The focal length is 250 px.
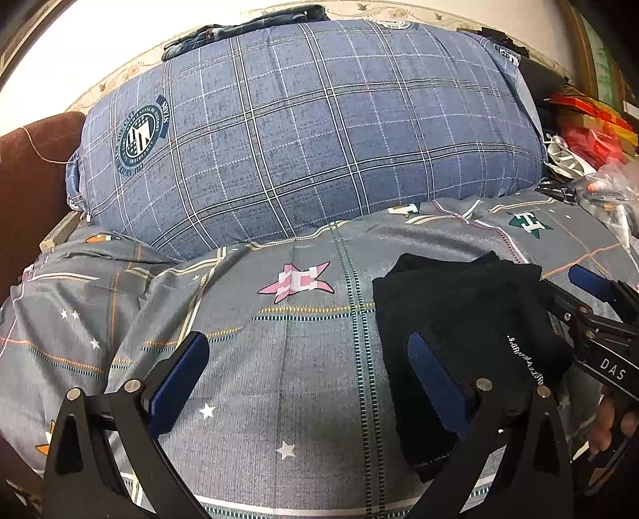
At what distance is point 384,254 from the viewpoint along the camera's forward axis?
325 millimetres

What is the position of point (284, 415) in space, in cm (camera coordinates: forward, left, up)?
(18.3, 1.9, -13.3)

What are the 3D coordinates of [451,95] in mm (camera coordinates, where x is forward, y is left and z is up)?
(380, -317, 367)

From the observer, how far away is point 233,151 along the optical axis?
40.2cm

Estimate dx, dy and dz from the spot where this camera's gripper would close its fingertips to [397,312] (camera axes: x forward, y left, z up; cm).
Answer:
(7.4, -7.9, -1.0)

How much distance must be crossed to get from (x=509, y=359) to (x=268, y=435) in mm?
211

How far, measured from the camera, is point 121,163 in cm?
38.3

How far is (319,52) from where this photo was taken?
35.5cm

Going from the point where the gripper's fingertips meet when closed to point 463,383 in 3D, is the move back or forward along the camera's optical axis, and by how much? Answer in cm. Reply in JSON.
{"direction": "back", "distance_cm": 6.6}

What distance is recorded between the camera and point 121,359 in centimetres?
25.0

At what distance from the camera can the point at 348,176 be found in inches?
16.93

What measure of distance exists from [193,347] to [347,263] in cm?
25.8

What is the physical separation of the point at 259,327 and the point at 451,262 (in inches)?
9.49

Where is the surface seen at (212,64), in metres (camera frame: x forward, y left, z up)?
(0.348, 0.190, 0.395)

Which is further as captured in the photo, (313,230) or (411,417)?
(313,230)

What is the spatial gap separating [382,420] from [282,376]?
0.329 ft

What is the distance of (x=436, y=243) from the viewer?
0.31 metres

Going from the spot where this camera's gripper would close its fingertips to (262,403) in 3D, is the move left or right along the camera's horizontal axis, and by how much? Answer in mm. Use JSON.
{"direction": "left", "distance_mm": 41}

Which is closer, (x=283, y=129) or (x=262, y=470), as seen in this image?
(x=262, y=470)

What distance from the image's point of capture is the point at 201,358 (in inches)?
3.92

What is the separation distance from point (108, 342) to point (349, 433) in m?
0.35

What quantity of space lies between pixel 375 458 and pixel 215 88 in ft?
1.90

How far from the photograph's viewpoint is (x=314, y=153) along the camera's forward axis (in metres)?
0.41

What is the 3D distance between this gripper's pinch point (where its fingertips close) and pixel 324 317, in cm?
13.1

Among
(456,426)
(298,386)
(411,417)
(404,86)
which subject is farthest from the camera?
(404,86)

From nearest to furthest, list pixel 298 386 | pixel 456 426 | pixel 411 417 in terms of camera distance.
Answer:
pixel 456 426, pixel 411 417, pixel 298 386

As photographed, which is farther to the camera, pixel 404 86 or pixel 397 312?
pixel 404 86
